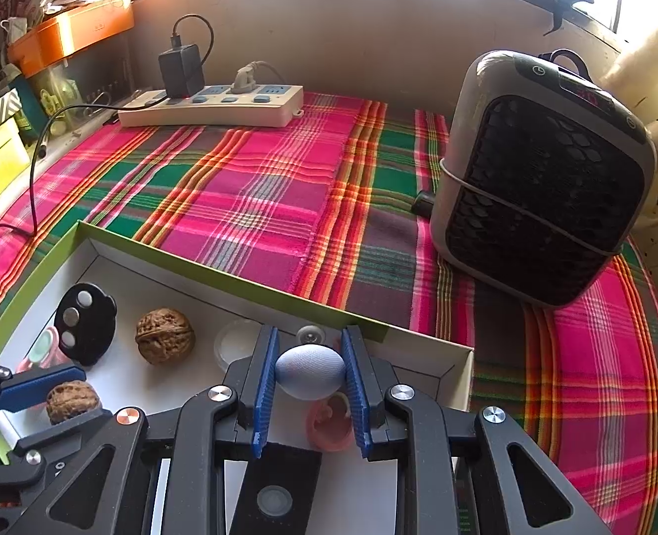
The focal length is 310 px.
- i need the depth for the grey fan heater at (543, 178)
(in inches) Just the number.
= 4.4
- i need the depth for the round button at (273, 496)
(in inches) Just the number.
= 3.4
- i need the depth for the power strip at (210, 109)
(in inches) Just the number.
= 11.4
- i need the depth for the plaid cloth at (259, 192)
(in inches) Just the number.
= 8.7
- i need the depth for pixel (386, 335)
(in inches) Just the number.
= 4.8
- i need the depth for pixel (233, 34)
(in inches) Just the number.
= 14.1
